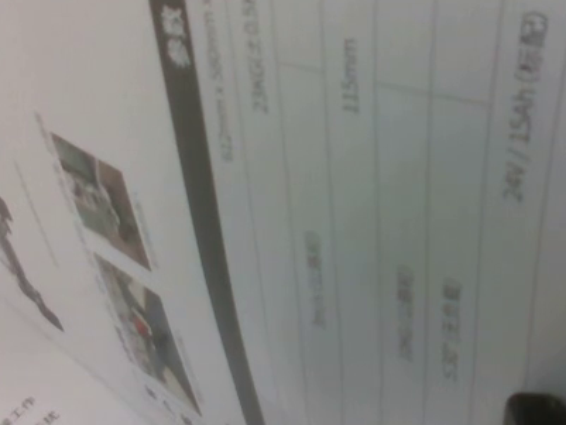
In this photo, of the page @ (458, 174) and pixel (287, 184), the more distant one is pixel (287, 184).
Pixel (465, 24) and the page @ (458, 174) are 18 mm apart.
Along the camera's viewing axis, pixel (390, 424) is 136 mm out.
Pixel (281, 277) is at a depth of 139 mm.
The range from the camera to pixel (465, 24) is 93 mm.
The picture puts pixel (417, 74) at a depth of 100 mm.
The straight-line distance between pixel (281, 277) and pixel (500, 226) is 47 mm.
